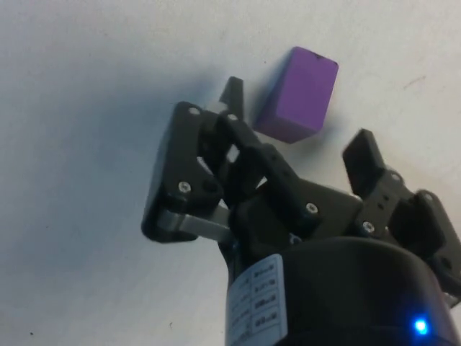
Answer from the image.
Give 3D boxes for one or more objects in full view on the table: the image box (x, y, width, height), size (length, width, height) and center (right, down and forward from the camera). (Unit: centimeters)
1. purple block: [254, 47, 85, 96], [5.4, 3.0, 3.0], [3.8, -4.0, 25.4] cm

